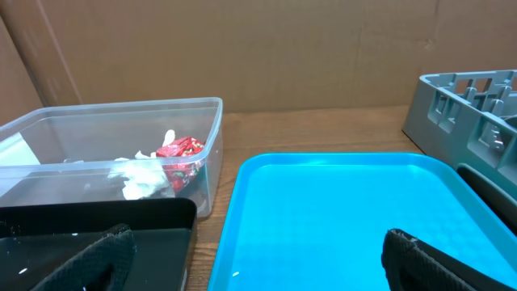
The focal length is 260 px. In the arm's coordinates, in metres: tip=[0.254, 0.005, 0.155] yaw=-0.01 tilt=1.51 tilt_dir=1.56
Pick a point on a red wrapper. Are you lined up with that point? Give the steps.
Red wrapper: pixel (186, 146)
Spot straight below the gripper: below the image
Error right in the image ≈ -0.108 m
Error up in the image ≈ 0.254 m
Image right, in the arm's axes = (cos(yaw), sin(yaw)) = (cos(-0.01), sin(-0.01)) = (1.000, -0.010)
Image up, in the arm's axes = (-sin(yaw), cos(yaw)) = (0.010, 1.000)
Move = error right × image right + error up × image up = -0.108 × (1.000, -0.010) + 0.254 × (0.010, 1.000) = (-0.105, 0.255) m
Goal = tip + move = (0.254, 0.005) + (-0.105, 0.255) = (0.149, 0.260) m
Length of the move = √((-0.105)² + 0.255²) = 0.276 m
Lined up (within 0.02 m)? 0.276 ≥ 0.02, so no
